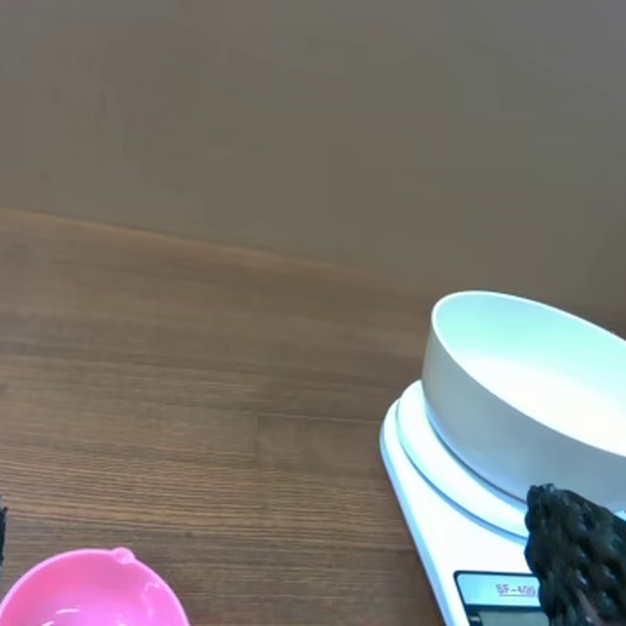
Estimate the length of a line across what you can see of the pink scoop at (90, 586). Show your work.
Physical size ~ 5.8 cm
Edge pixels: (13, 586), (167, 586)
Size in pixels = 167 - 13 = 154 px
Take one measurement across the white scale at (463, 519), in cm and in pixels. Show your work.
Physical size ~ 5.6 cm
Edge pixels: (411, 530), (505, 494)
Size in pixels = sqrt((505 - 411)**2 + (530 - 494)**2) = 101 px
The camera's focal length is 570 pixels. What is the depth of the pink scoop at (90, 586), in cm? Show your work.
Distance = focal length * physical size / size in pixels = 570 * 5.8 / 154 = 21.5 cm
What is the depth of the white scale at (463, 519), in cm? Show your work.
Distance = focal length * physical size / size in pixels = 570 * 5.6 / 101 = 31.6 cm
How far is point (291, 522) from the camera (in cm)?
31.4
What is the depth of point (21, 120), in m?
0.530
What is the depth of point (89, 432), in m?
0.335
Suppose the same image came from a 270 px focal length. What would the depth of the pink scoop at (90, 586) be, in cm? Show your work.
Distance = focal length * physical size / size in pixels = 270 * 5.8 / 154 = 10.2 cm
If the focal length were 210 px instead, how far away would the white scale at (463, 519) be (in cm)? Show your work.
Distance = focal length * physical size / size in pixels = 210 * 5.6 / 101 = 11.6 cm
